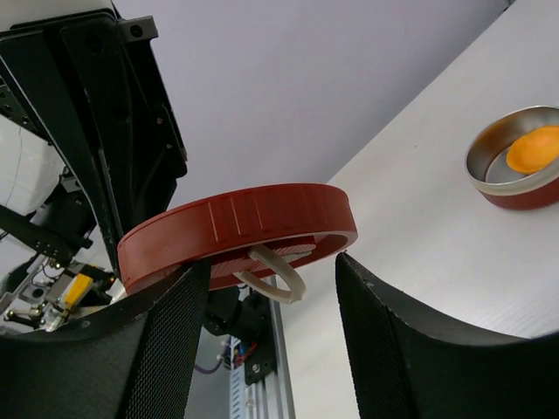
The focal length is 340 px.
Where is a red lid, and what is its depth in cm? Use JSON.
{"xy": [300, 218], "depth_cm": 12.6}
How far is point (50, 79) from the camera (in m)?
0.158
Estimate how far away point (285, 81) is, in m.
0.711
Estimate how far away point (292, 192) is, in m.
0.129
